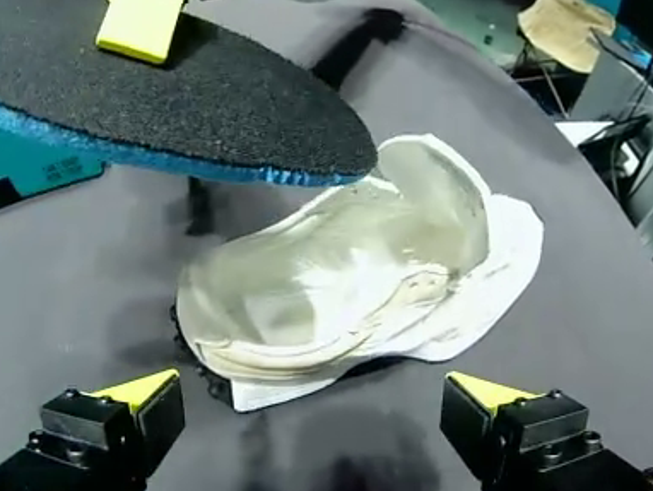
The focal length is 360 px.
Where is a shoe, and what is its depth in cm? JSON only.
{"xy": [311, 300], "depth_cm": 20.6}
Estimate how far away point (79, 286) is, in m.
0.276
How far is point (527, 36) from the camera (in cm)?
161.6
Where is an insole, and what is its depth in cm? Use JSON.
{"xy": [243, 94], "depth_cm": 9.6}
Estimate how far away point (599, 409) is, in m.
0.231
